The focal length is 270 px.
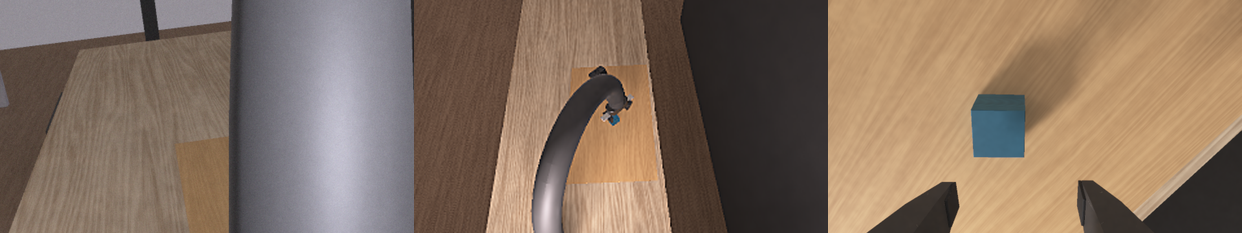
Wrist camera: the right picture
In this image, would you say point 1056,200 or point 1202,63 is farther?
point 1056,200

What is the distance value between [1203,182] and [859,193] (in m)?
0.657

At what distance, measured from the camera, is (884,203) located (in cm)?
21.0

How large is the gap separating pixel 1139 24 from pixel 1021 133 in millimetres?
100

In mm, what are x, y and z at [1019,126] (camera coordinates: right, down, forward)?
(-9, 6, 157)

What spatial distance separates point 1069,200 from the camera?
217mm

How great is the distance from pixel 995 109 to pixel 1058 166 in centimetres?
7.7

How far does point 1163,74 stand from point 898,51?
173 mm

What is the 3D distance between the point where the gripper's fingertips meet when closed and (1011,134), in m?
0.035

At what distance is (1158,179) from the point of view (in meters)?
0.214

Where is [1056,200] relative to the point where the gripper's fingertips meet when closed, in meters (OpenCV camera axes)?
(0.026, 0.028, 0.078)

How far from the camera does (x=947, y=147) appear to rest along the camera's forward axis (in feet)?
0.638

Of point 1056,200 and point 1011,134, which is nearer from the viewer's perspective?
point 1011,134

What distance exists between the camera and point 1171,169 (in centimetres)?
21.1

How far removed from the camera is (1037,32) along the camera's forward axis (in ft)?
0.551

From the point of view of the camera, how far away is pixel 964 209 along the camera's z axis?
215 millimetres

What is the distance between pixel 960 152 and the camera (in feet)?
0.644

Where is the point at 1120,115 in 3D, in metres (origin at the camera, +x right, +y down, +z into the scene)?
(0.061, 0.000, 0.192)

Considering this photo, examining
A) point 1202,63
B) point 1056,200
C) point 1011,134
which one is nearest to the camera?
point 1011,134

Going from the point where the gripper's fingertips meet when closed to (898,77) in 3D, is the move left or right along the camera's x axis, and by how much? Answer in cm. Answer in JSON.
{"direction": "left", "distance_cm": 7.9}

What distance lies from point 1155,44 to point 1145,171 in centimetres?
9.7

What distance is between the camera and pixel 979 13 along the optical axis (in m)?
0.162

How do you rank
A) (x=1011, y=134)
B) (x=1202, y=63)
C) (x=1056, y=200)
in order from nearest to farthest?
(x=1011, y=134) < (x=1202, y=63) < (x=1056, y=200)

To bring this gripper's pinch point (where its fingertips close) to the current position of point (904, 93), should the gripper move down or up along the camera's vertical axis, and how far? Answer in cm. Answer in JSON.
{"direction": "up", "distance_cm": 5.5}

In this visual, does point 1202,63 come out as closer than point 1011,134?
No

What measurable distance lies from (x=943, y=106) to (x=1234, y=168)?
62.6 centimetres

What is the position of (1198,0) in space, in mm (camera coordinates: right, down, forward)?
(101, -71, 166)
